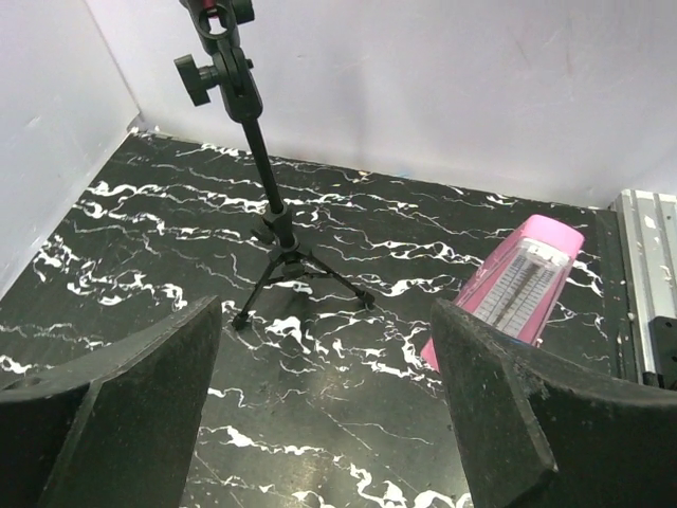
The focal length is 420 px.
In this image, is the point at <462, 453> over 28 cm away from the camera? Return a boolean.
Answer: false
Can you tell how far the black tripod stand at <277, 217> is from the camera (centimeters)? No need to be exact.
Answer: 35 cm
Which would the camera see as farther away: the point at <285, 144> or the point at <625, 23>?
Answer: the point at <285, 144>
